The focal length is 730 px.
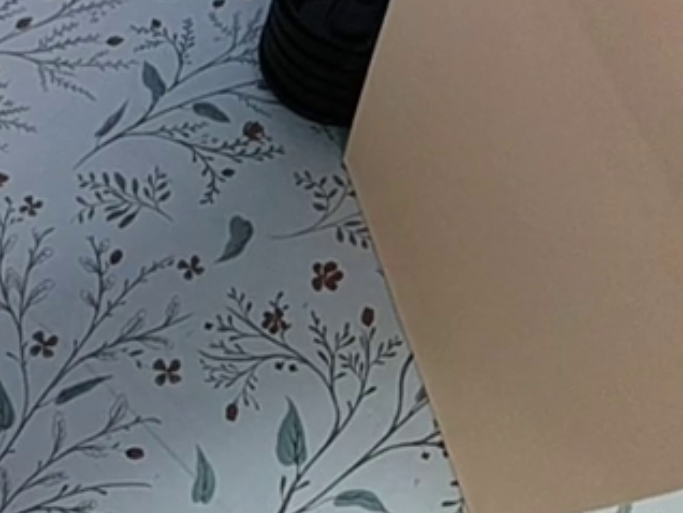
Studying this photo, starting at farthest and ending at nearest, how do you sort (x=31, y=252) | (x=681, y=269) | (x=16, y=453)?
(x=31, y=252) > (x=16, y=453) > (x=681, y=269)

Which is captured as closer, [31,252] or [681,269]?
[681,269]

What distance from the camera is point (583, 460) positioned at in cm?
22.2

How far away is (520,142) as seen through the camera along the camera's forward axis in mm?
213

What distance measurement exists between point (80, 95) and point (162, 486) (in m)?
0.218

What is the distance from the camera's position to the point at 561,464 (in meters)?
0.237

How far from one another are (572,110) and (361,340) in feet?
0.661

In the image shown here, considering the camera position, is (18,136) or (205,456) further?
(18,136)

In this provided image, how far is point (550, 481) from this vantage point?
24.7cm

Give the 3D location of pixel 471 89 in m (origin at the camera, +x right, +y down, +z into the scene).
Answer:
(0.043, -0.055, 0.235)

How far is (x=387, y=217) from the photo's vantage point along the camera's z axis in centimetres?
34.7

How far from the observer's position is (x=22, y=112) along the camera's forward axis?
1.250 feet

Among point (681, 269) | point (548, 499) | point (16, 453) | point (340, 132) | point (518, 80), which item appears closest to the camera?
point (681, 269)

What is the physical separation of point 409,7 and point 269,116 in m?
0.154

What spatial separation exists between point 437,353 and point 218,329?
0.348 ft

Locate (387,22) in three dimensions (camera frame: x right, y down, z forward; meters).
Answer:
(0.019, -0.096, 0.289)

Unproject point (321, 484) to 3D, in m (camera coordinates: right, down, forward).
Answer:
(-0.010, 0.106, 0.329)

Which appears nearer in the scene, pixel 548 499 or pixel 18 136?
pixel 548 499

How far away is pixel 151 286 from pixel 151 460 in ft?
0.281

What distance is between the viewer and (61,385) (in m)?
0.328

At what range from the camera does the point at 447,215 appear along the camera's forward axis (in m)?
0.279

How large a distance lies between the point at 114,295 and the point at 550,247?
22.3cm

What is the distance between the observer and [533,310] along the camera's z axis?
0.230 meters
